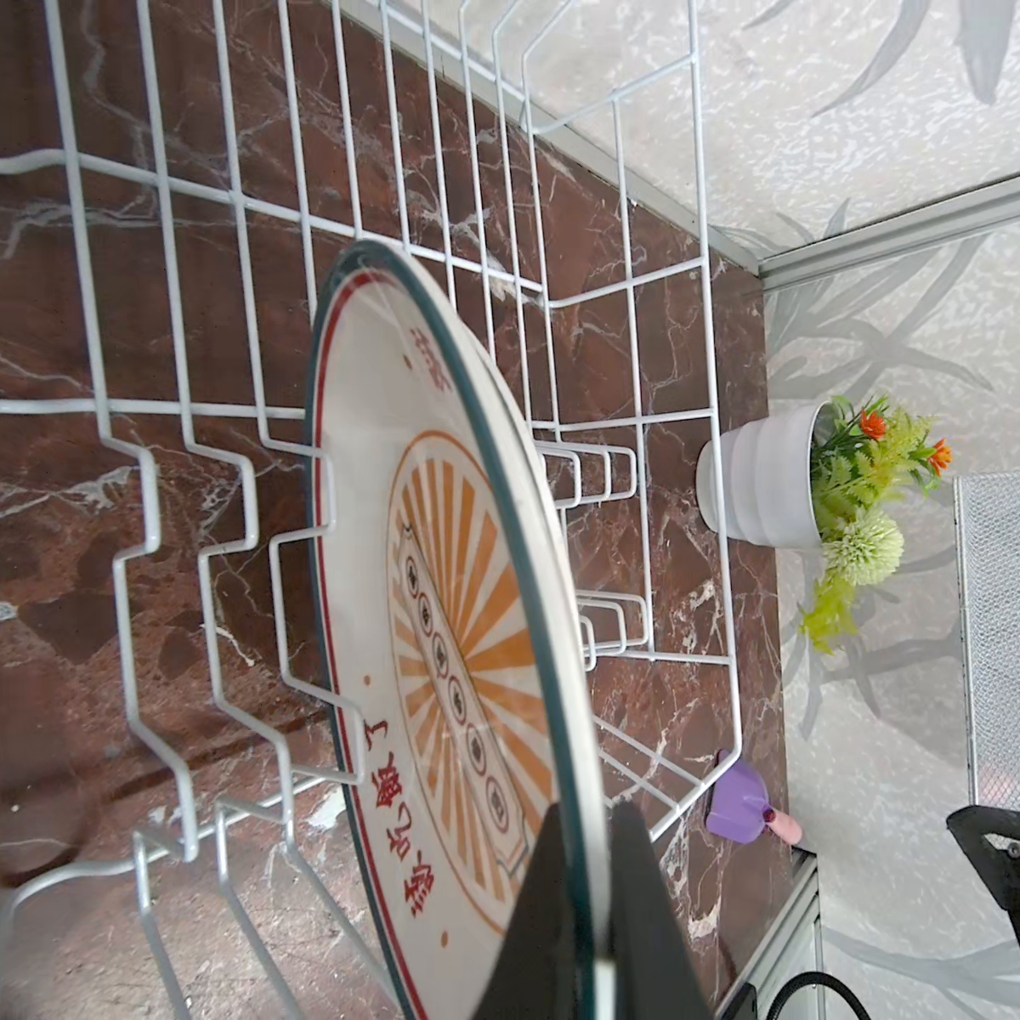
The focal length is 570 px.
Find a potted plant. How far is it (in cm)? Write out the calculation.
Location: (816, 465)
Edge pixels: (770, 416), (898, 561)
Apparent span = sqrt((898 - 770)**2 + (561 - 416)**2) = 193 px
Physical span ~ 15.3 cm
Distance = focal length * physical span / apparent span = 570 * 15.3 / 193 = 45.2 cm
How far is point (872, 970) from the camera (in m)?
0.734
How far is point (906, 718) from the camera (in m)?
0.695
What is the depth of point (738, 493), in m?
0.516
